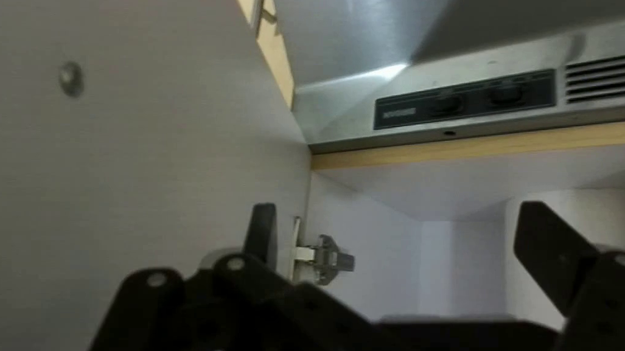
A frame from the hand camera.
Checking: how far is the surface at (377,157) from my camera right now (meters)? The depth is 0.393m.
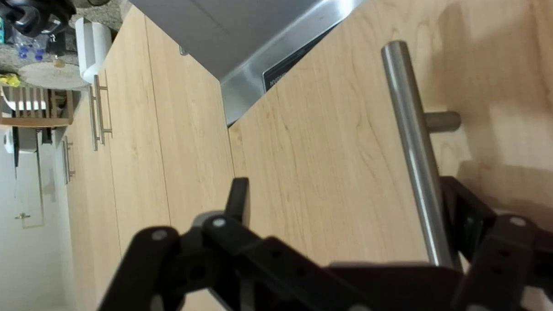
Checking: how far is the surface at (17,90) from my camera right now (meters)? The depth is 2.689m.
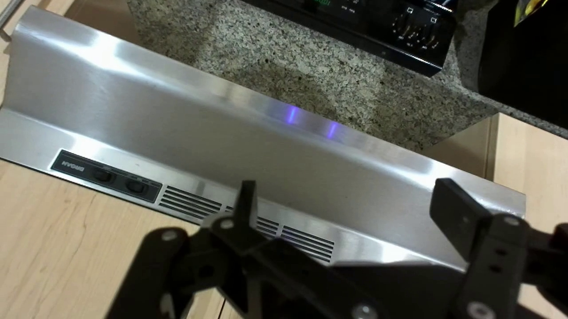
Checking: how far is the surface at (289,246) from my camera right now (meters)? The depth is 0.094m.
